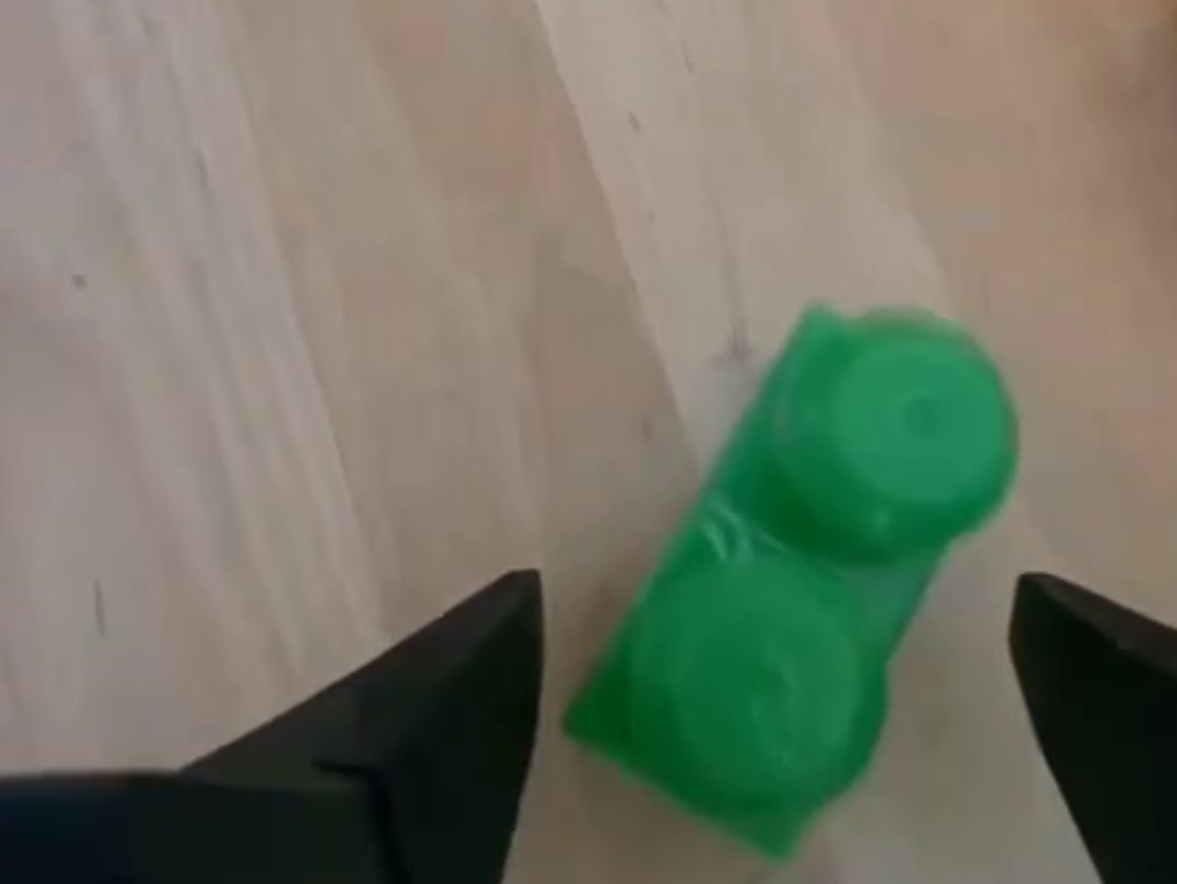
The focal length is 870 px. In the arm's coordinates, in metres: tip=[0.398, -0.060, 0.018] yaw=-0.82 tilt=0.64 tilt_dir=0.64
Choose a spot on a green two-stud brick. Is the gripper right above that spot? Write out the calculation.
Green two-stud brick: at (796, 578)
Where the gripper would land: (788, 609)
Error right in the image ≈ -0.004 m
Error up in the image ≈ 0.001 m
Image right, in the arm's axes = (cos(yaw), sin(yaw)) = (cos(-0.82), sin(-0.82)) = (0.682, -0.731)
Image up, in the arm's axes = (-sin(yaw), cos(yaw)) = (0.731, 0.682)
Move = error right * image right + error up * image up = -0.004 * (0.682, -0.731) + 0.001 * (0.731, 0.682) = (-0.002, 0.004) m
Target = tip + move = (0.398, -0.060) + (-0.002, 0.004) = (0.396, -0.056) m
Distance to move = sqrt((-0.002)^2 + 0.004^2) = 0.004 m
Lined up (within 0.02 m)? 0.004 < 0.02, so yes
